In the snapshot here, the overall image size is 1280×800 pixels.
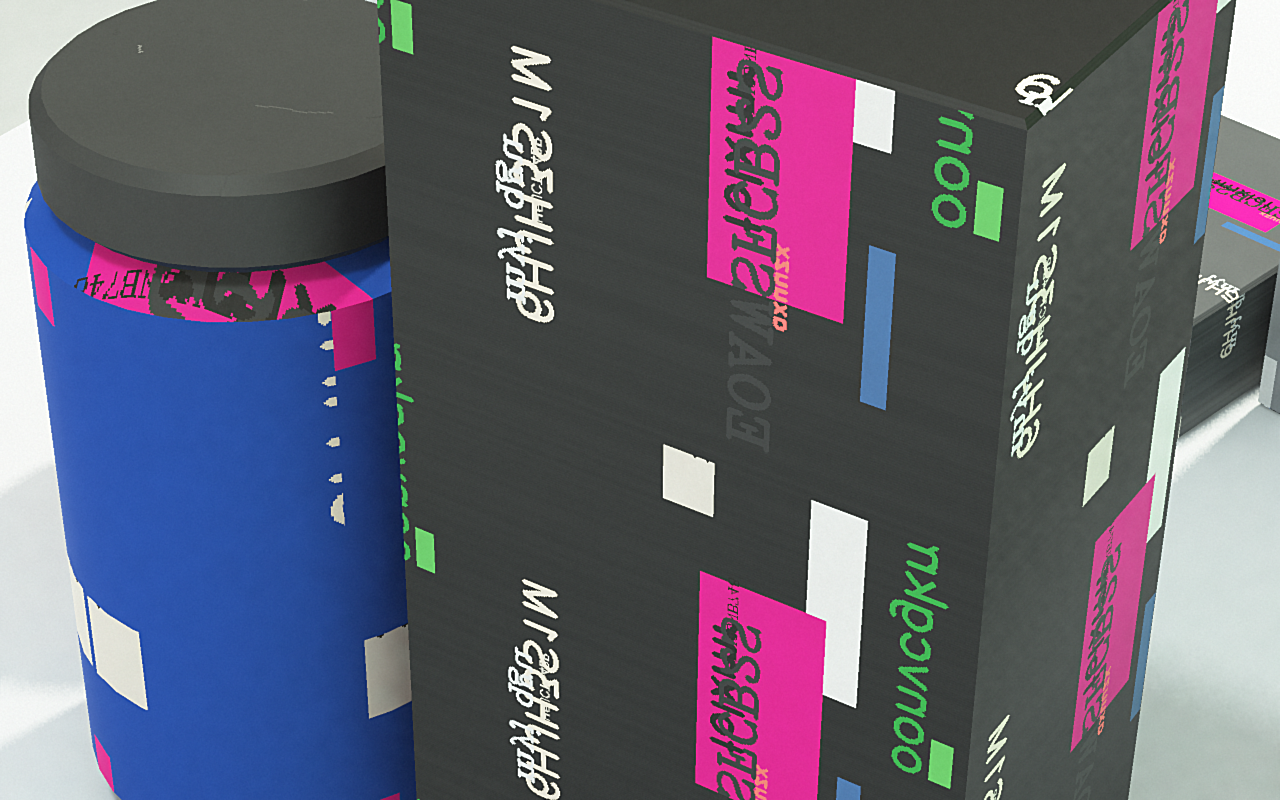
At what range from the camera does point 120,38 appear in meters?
0.413

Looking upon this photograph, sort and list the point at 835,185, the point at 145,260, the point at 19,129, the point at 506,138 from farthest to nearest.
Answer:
the point at 19,129 > the point at 145,260 > the point at 506,138 > the point at 835,185

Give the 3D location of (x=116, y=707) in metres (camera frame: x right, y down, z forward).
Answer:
(-0.080, 0.047, 0.439)

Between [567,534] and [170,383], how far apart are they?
0.061 m

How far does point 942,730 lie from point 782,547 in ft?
0.098

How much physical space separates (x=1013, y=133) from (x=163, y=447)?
0.481 ft

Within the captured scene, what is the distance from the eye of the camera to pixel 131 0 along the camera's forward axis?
2.273m

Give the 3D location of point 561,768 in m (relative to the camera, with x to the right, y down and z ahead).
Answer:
(-0.011, 0.051, 0.400)

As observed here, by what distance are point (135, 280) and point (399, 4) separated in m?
0.067

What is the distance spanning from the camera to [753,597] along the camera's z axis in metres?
0.362

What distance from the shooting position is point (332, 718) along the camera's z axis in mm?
429

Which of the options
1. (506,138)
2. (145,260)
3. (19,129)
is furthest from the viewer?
(19,129)

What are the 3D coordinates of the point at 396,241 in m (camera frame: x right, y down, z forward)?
(-0.031, -0.020, 0.367)

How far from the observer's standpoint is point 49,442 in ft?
1.781

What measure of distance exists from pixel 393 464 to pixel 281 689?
40 millimetres

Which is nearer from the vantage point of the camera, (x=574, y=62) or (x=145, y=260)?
(x=574, y=62)

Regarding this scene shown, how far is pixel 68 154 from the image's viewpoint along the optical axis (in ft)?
1.271

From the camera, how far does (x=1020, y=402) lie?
33.0 cm

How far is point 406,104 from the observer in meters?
0.355

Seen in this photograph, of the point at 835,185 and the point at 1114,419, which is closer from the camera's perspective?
the point at 835,185

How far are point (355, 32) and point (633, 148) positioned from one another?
3.54 inches

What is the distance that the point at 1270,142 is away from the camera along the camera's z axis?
587 mm
